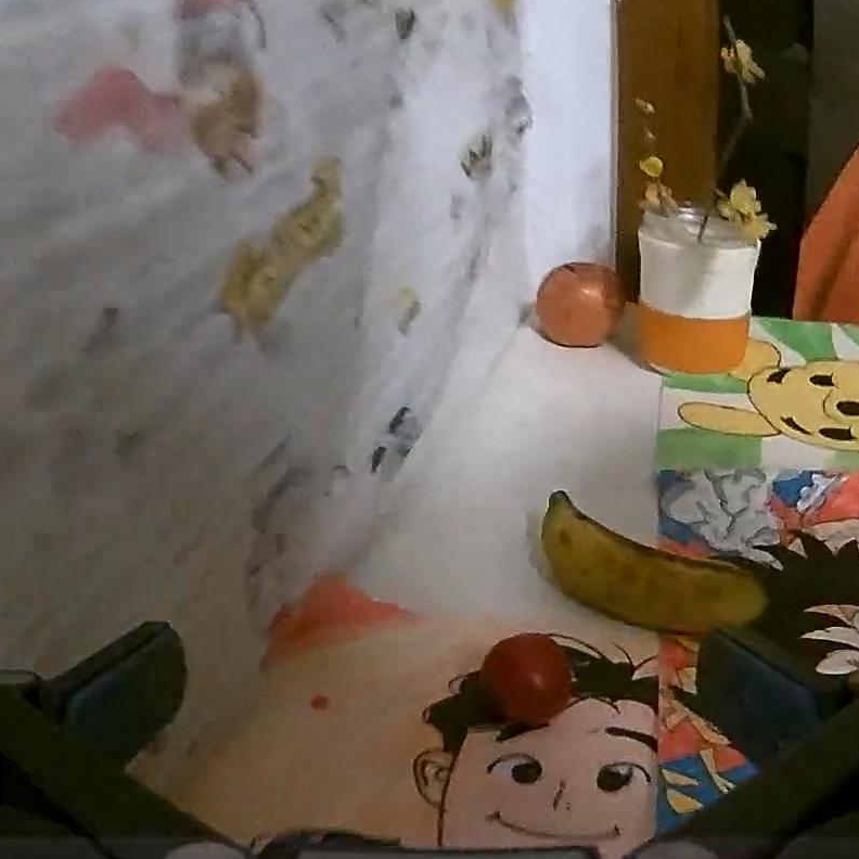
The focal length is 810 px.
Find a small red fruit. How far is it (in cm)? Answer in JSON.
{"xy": [526, 675], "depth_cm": 25.8}
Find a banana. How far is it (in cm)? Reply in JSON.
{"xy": [628, 581], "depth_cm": 30.3}
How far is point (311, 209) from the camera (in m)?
0.223
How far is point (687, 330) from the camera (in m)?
0.509
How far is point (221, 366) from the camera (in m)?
0.192
